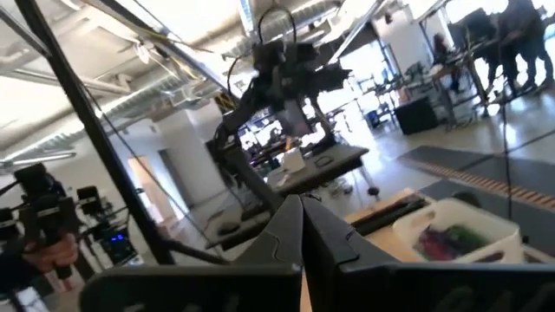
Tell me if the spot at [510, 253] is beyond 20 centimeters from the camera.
Yes
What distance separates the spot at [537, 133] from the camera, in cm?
Its depth is about 280.3 centimeters.
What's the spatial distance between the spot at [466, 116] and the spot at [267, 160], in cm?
Approximately 312.2 centimeters.
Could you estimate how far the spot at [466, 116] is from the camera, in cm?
Maybe 424.9 centimeters.
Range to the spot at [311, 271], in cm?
Roughly 8.6 centimeters from the viewpoint.
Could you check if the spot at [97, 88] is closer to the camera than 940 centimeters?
Yes
